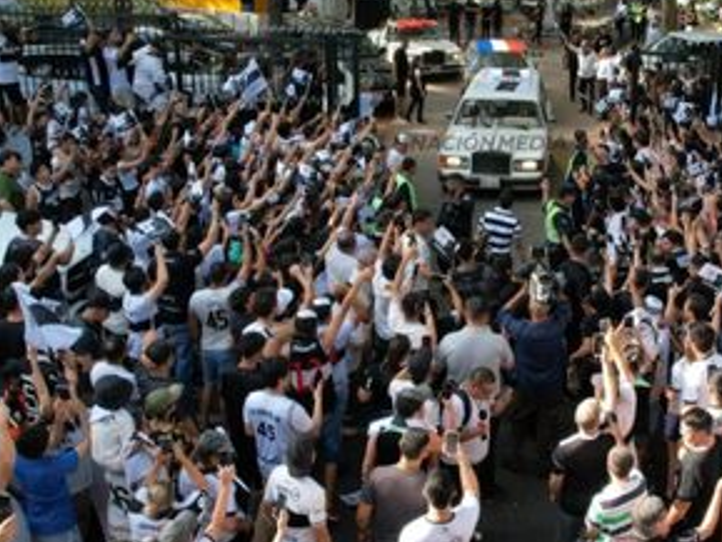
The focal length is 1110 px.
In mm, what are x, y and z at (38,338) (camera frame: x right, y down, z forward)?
(-2133, 449, 7772)

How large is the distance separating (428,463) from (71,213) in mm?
6534

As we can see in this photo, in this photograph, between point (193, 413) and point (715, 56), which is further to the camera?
point (715, 56)

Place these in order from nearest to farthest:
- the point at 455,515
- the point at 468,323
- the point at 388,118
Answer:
1. the point at 455,515
2. the point at 468,323
3. the point at 388,118

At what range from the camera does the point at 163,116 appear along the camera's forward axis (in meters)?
13.7

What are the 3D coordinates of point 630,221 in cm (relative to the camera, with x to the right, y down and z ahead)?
(244, -45, 984)

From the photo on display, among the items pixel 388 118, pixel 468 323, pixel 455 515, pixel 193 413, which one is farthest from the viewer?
pixel 388 118

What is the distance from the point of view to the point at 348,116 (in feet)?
54.8

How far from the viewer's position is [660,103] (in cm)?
1682

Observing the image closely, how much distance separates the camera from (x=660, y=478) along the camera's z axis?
7825 millimetres

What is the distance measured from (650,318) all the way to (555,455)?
1640mm

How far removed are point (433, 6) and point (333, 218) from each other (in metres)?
23.9

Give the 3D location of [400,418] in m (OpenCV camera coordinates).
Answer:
(0.24, 0.86, 6.52)

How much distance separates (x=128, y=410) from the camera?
6.56 metres

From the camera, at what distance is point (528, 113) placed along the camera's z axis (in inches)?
659

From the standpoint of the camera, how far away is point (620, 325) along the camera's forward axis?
765 centimetres

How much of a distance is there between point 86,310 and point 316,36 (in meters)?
9.78

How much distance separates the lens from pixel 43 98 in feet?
52.6

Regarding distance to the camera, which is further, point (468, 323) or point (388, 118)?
point (388, 118)

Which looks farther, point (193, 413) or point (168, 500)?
point (193, 413)

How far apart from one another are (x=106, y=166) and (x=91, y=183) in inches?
10.0

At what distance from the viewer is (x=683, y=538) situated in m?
5.83

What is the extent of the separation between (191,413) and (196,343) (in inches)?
33.5
